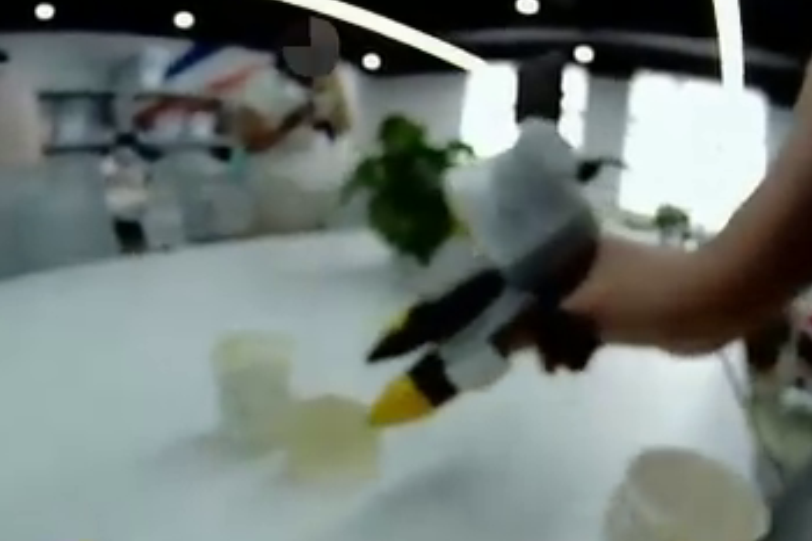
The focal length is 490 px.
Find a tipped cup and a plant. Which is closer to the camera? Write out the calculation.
Tipped cup: pixel (332, 437), depth ≈ 33.0 cm
Plant: pixel (409, 186), depth ≈ 79.6 cm
Depths: 33.0 < 79.6
Closer: tipped cup
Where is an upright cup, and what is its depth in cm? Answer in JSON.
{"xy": [254, 386], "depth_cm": 34.9}
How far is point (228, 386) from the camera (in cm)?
34.7
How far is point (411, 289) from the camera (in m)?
0.895
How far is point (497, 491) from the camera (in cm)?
34.7
